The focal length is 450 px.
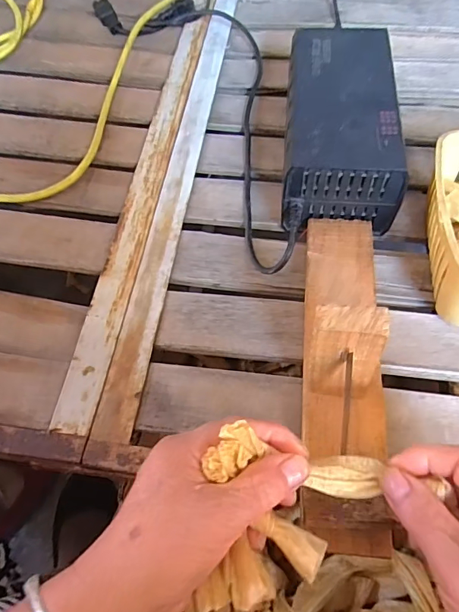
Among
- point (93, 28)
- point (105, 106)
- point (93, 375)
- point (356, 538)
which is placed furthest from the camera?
point (93, 28)

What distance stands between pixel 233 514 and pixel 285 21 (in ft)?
2.129

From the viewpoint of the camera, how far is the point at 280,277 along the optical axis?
0.424m

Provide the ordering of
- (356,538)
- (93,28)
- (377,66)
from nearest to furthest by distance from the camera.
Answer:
(356,538) → (377,66) → (93,28)

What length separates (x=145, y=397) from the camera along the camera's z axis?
375mm

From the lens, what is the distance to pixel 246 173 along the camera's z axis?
0.491 meters

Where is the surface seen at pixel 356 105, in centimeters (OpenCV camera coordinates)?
(11.7, -18.5, 41.7)

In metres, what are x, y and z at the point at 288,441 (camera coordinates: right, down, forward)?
(0.034, 0.078, 0.260)

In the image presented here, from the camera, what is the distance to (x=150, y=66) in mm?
592

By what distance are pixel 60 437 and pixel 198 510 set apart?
0.181m

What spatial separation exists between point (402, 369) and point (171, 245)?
0.243 meters

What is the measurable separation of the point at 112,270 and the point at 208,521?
275 millimetres

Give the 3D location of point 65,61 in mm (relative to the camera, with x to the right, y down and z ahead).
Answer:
(-219, -326, 603)

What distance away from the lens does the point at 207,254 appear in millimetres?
446

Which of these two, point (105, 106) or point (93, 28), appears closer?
point (105, 106)

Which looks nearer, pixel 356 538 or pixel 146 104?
pixel 356 538

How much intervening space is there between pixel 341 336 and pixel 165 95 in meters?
0.438

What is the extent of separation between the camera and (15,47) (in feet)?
1.912

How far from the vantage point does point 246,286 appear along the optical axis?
425 mm

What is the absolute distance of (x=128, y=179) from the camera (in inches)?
19.52

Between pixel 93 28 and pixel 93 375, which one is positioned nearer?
pixel 93 375

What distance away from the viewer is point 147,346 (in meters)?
0.395

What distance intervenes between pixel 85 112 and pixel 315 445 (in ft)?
1.536
